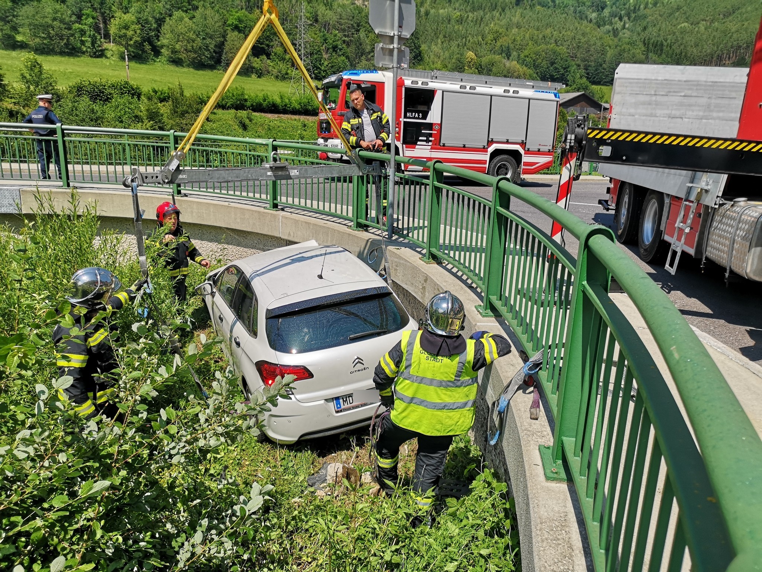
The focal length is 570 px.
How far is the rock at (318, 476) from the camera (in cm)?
496.5
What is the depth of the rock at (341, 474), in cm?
468.0
